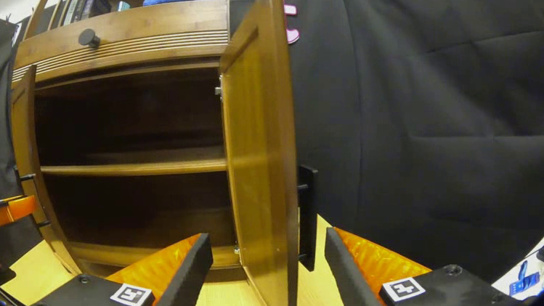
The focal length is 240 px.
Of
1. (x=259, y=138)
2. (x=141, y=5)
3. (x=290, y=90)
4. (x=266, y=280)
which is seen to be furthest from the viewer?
(x=141, y=5)

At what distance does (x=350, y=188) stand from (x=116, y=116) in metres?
1.153

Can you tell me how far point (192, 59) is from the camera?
392 millimetres

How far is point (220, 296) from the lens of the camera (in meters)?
0.488

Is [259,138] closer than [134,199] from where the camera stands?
Yes

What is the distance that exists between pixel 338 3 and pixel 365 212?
1.299 meters

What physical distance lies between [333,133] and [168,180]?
2.584ft

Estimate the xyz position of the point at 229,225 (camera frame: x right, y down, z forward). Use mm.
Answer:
(-140, 284, 746)

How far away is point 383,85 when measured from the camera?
0.962 metres

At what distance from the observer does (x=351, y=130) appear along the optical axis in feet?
3.652

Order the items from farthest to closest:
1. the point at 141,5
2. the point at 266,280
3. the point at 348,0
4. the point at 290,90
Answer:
the point at 348,0 > the point at 141,5 > the point at 266,280 > the point at 290,90

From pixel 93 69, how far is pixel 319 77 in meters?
0.947

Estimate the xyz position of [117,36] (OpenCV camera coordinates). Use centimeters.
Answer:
(-31.5, -26.3, 33.8)

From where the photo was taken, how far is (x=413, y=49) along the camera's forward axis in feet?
2.531

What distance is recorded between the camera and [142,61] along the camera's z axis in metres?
0.365

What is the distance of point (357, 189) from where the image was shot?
3.860ft

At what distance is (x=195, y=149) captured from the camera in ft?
2.149

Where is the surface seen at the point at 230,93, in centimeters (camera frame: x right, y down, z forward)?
(-6.3, -10.2, 33.9)

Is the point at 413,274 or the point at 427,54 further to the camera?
the point at 427,54

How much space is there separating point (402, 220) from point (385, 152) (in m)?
0.381

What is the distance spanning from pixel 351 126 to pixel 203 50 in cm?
89.9

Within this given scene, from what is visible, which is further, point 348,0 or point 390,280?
point 348,0

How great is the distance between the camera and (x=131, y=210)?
80.0 cm
